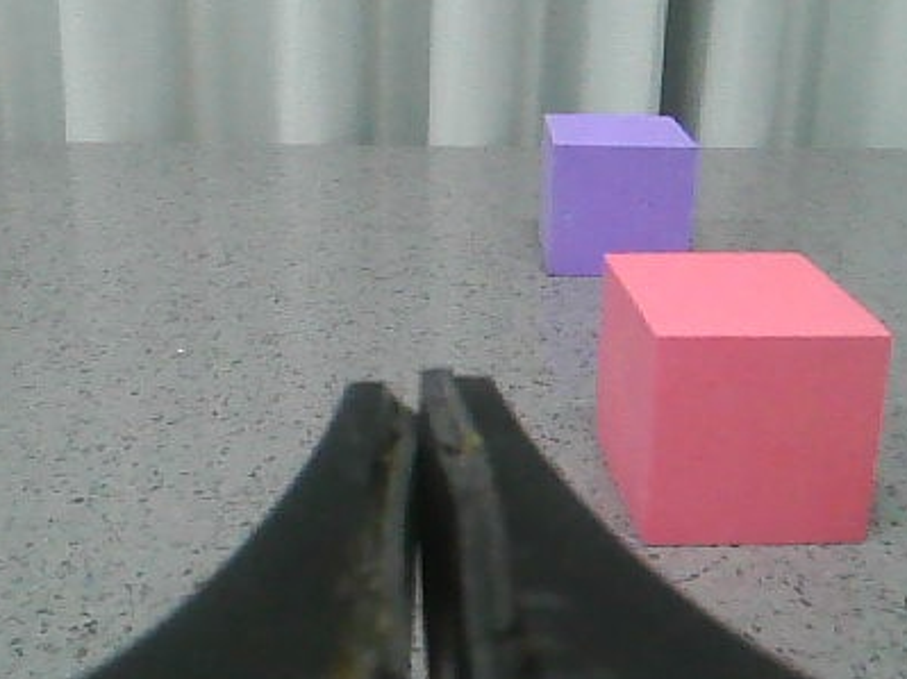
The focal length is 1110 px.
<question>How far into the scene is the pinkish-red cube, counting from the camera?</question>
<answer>Approximately 28.1 cm.</answer>
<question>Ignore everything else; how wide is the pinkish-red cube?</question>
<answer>Approximately 8.1 cm.</answer>
